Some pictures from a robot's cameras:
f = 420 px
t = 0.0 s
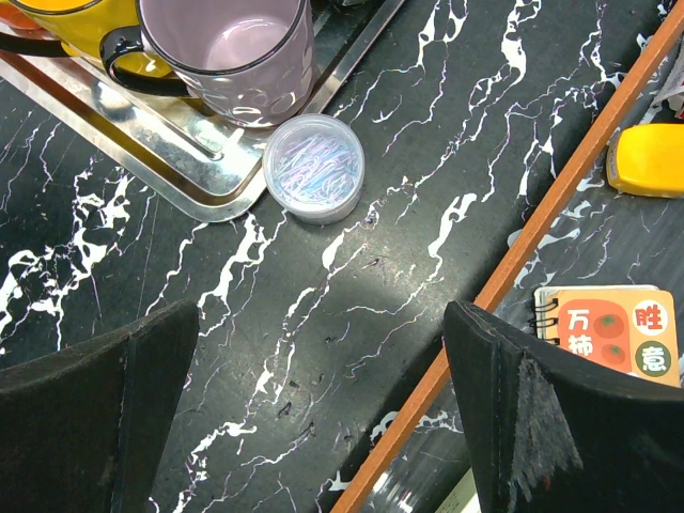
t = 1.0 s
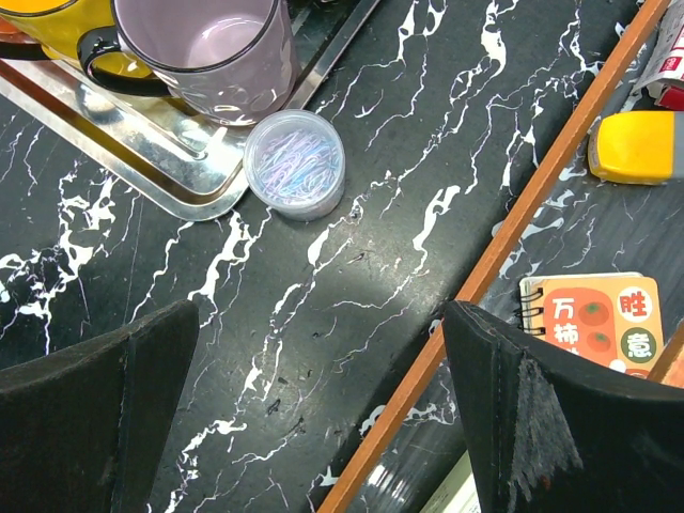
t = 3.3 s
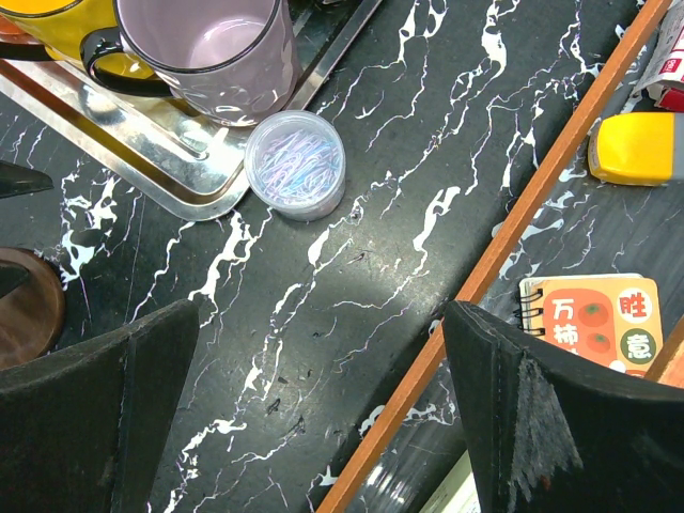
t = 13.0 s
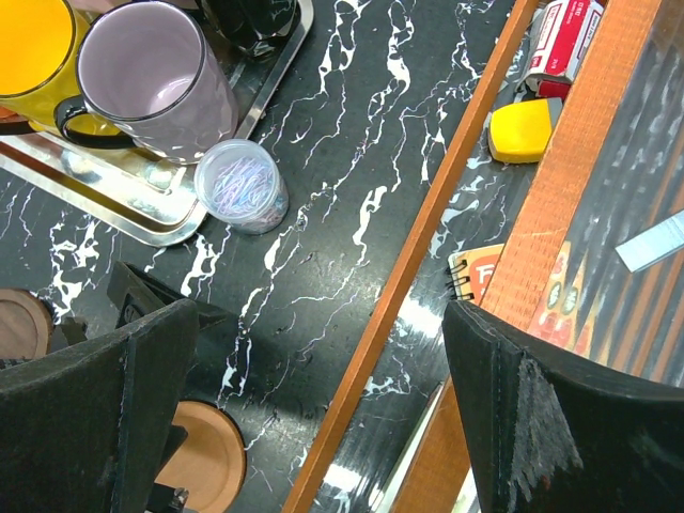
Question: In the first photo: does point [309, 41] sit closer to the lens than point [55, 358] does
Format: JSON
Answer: {"value": false}

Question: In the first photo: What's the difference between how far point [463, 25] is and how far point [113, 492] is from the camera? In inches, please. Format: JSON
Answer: {"value_in": 8.1}

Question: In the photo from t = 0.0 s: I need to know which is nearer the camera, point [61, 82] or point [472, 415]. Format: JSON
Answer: {"value": "point [472, 415]"}

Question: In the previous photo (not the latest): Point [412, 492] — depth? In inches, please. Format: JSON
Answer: {"value_in": 11.0}

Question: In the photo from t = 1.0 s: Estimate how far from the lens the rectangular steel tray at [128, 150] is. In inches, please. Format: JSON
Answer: {"value_in": 11.9}

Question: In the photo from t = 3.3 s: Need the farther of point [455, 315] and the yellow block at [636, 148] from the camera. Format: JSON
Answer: {"value": "yellow block at [636, 148]"}

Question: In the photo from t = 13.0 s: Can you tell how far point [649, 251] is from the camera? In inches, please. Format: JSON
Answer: {"value_in": 6.5}

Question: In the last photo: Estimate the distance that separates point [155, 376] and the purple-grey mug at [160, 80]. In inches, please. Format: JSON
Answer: {"value_in": 12.3}

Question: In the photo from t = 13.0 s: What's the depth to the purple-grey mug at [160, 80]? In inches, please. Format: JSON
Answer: {"value_in": 13.6}

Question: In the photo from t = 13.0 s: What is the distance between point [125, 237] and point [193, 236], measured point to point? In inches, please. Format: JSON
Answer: {"value_in": 2.4}

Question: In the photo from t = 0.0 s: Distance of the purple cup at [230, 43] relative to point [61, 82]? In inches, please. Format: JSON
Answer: {"value_in": 5.2}

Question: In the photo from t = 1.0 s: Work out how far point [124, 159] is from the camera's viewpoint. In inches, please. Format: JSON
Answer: {"value_in": 11.6}

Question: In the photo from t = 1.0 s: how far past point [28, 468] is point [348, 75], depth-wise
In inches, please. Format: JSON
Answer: {"value_in": 9.2}

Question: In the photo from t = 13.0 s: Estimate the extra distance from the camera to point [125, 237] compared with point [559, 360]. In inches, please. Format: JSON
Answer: {"value_in": 10.3}

